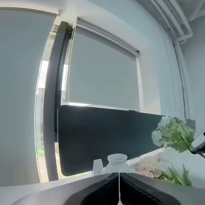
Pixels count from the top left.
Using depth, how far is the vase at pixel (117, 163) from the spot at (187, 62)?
241.4 centimetres.
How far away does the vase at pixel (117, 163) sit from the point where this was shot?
14.6 centimetres.
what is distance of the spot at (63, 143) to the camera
28.2 centimetres.
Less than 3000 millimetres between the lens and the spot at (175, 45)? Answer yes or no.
Yes.
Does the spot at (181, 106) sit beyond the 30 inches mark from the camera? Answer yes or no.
Yes.
